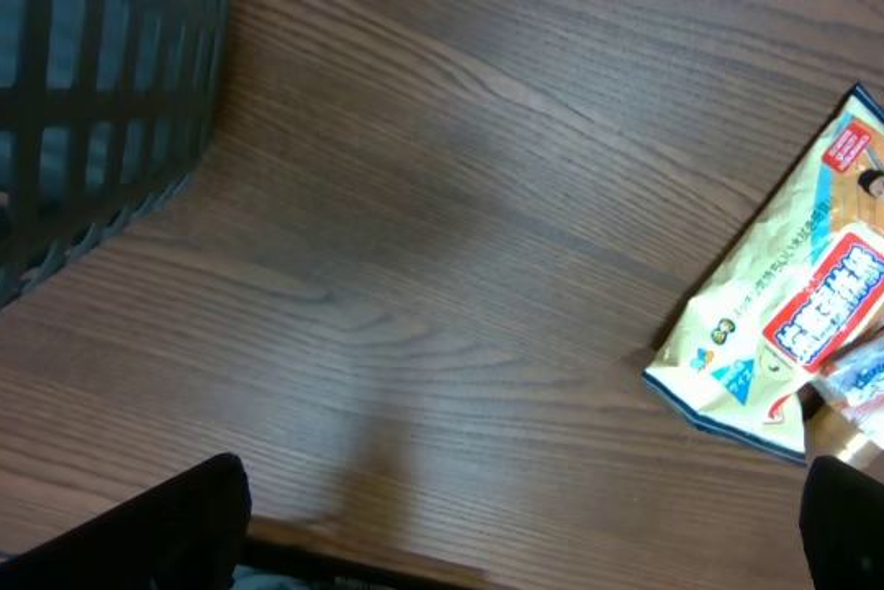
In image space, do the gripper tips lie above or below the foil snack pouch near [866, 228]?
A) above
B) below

B

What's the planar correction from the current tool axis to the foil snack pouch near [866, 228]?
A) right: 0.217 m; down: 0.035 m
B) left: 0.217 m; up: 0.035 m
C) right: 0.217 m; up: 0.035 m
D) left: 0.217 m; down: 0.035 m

A

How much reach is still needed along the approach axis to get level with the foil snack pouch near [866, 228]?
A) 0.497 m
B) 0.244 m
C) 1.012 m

B

